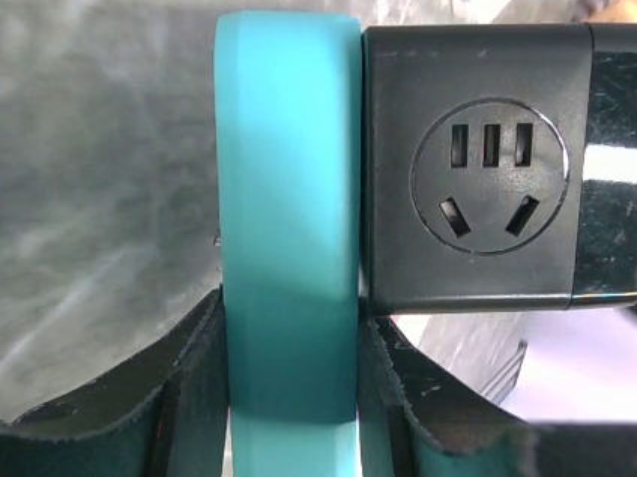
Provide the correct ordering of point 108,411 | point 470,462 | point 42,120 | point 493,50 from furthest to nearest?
point 42,120
point 493,50
point 108,411
point 470,462

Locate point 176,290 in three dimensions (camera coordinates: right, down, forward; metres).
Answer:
(-0.056, 0.020, 0.232)

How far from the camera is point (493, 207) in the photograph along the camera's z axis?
4.76 inches

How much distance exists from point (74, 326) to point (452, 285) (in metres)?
0.135

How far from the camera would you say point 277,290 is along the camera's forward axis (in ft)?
0.417

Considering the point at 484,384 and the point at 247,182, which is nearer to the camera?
the point at 247,182

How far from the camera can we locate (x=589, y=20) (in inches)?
20.21

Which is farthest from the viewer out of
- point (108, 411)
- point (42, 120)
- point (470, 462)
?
point (42, 120)

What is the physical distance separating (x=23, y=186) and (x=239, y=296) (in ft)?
0.271

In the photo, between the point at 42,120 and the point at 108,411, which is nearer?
the point at 108,411

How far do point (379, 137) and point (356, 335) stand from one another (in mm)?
45

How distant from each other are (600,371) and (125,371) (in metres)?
0.814

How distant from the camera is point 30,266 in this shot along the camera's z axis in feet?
0.582

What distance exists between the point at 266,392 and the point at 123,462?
2.16 inches

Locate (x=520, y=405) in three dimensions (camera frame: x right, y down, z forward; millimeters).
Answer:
(302, 250, 873)

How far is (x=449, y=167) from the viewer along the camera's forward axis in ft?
0.393

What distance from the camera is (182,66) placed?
0.198m

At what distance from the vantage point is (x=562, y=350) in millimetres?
810

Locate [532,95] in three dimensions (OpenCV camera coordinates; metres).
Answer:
(0.043, -0.029, 0.117)

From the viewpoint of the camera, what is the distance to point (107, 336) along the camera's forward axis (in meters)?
0.211

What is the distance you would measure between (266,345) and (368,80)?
0.056 meters

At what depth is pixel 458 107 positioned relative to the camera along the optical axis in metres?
0.118

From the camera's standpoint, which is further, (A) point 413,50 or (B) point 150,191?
(B) point 150,191
